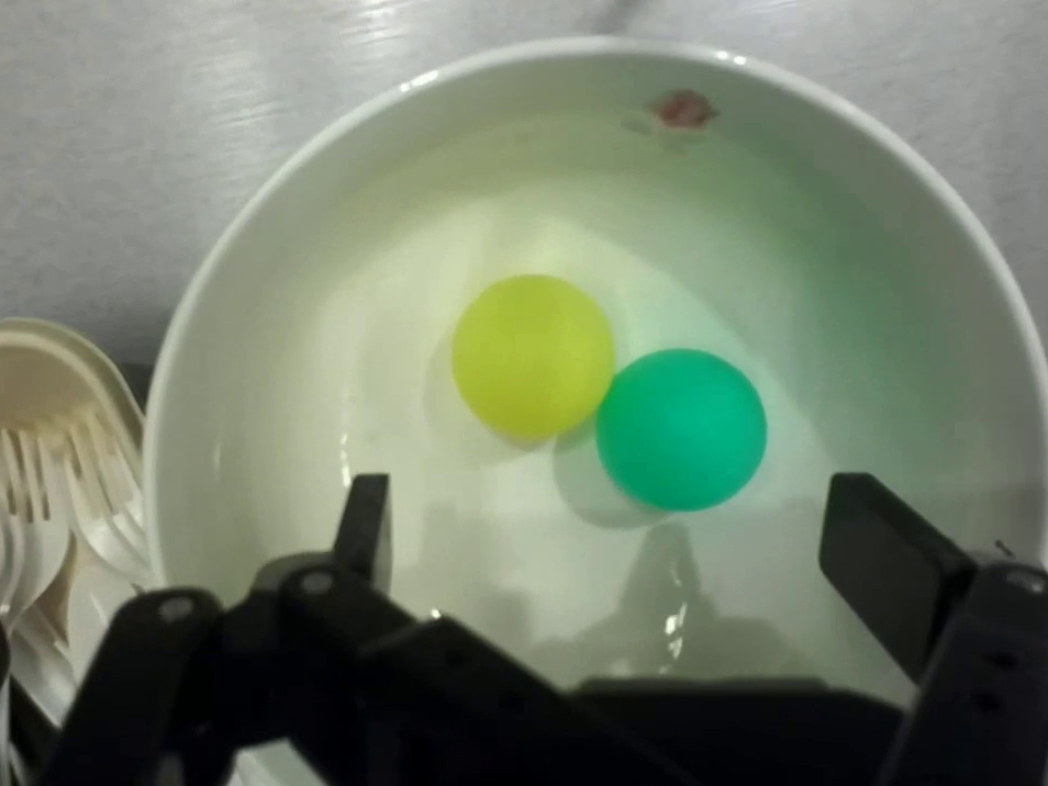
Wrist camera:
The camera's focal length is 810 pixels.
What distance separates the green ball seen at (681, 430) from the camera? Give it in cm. 18.7 cm
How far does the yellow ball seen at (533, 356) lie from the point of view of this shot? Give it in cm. 19.2 cm
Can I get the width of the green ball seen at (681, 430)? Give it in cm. 4.0 cm
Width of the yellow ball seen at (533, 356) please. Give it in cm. 4.0 cm
